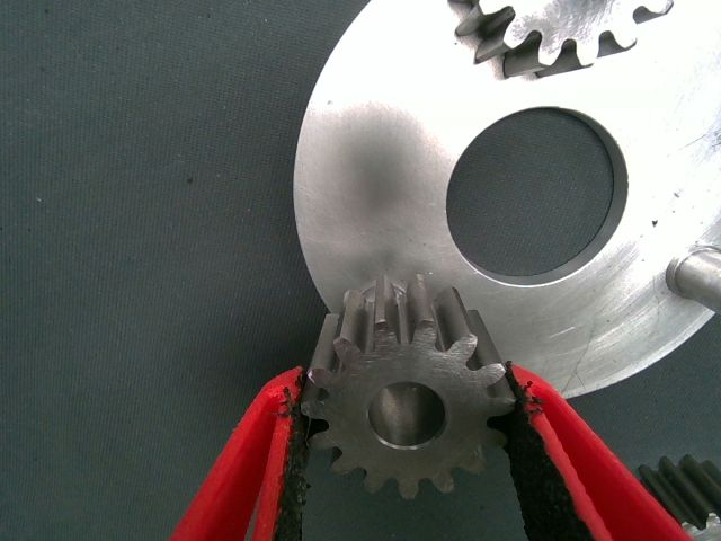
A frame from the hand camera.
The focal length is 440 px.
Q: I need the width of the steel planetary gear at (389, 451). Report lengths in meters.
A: Roughly 0.037 meters.
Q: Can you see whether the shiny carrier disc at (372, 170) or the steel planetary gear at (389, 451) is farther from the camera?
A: The shiny carrier disc.
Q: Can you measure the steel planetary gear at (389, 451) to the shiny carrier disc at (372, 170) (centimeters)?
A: Roughly 7.3 centimeters.
